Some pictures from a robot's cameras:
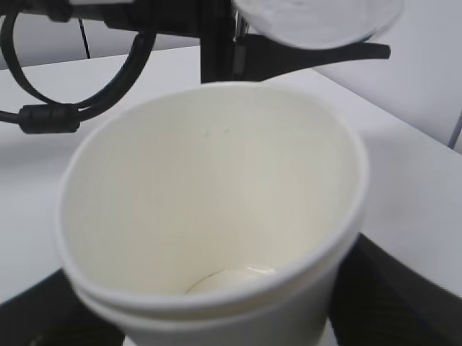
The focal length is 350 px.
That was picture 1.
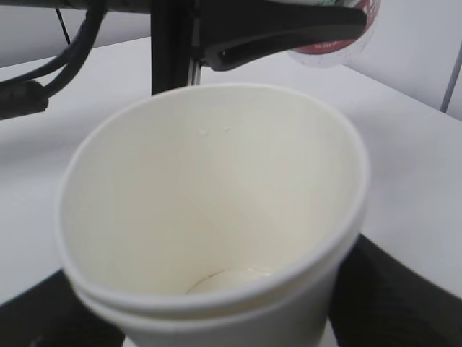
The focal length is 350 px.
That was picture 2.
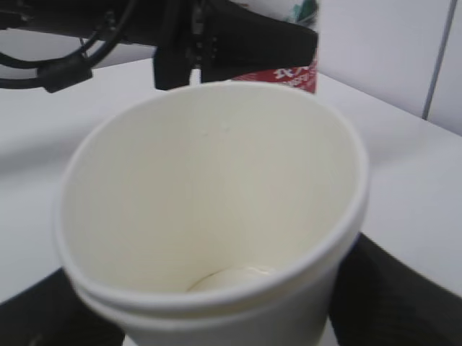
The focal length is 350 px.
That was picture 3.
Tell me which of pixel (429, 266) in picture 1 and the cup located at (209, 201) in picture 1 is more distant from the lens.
Pixel (429, 266) in picture 1 is more distant.
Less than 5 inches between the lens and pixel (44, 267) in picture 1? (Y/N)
N
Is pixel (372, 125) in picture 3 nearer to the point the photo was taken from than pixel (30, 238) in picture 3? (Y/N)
N
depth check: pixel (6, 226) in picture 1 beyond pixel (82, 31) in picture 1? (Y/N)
N
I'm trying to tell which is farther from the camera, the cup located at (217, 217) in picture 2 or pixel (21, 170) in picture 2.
My answer is pixel (21, 170) in picture 2.
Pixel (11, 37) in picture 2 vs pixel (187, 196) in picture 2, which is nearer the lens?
Pixel (187, 196) in picture 2 is the nearer one.
